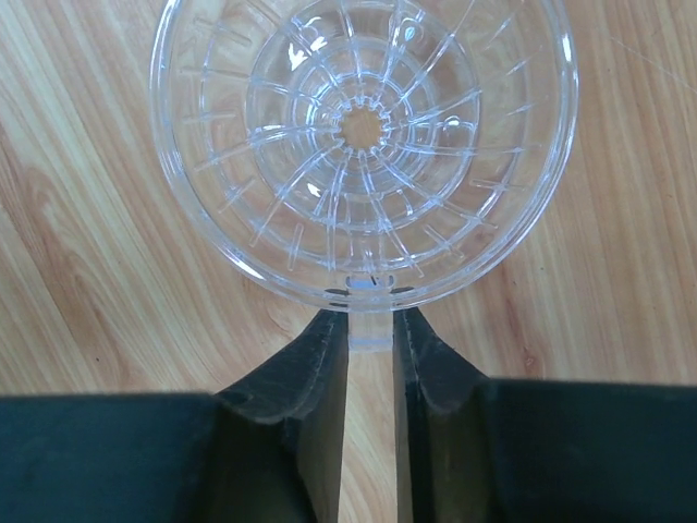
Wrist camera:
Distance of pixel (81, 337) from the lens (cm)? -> 22.1cm
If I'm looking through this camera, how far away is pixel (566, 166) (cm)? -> 19.6cm
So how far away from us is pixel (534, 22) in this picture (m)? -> 0.181m
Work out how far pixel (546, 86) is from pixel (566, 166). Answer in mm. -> 34mm
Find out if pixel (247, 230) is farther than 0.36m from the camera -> No
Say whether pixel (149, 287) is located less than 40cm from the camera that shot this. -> Yes
